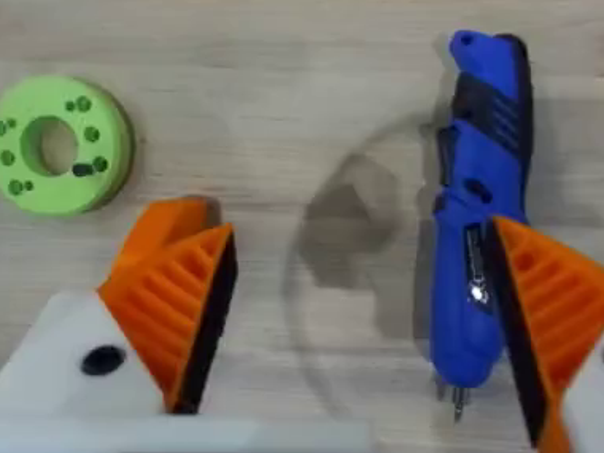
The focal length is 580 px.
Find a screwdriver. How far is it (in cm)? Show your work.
Pixel: (479, 201)
Endpoints: (464, 403), (493, 35)
Size in pixels = √((493 − 464)² + (403 − 35)²) = 369 px
Physical size ≈ 22.1 cm
Depth = focal length × physical size / size in pixels = 580 × 22.1 / 369 = 34.7 cm
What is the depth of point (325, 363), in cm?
38.0
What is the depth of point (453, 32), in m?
0.36
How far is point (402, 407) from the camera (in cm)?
37.8
